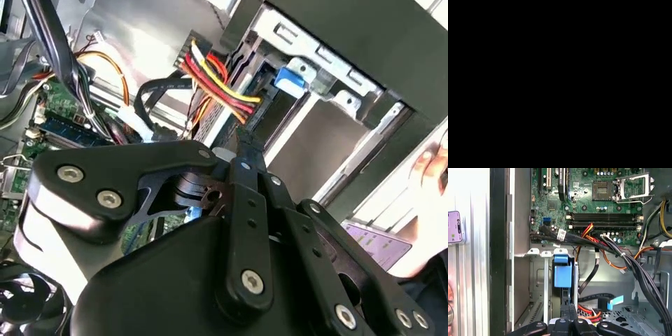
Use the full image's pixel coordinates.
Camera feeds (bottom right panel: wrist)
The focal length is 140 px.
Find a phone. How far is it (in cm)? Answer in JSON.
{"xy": [454, 226], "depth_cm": 33.1}
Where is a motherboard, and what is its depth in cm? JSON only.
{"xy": [588, 188], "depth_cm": 30.4}
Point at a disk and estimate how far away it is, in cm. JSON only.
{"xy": [562, 273], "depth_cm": 17.2}
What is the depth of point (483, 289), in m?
0.344
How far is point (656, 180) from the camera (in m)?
0.264
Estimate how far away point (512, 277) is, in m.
0.166
